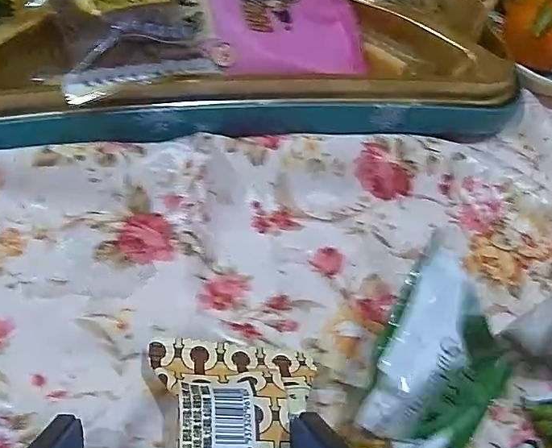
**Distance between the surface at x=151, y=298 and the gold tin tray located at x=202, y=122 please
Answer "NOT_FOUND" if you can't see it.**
3.0 inches

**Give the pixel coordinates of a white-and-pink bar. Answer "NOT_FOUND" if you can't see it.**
NOT_FOUND

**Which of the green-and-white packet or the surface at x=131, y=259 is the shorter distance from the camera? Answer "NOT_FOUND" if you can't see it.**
Should be the green-and-white packet.

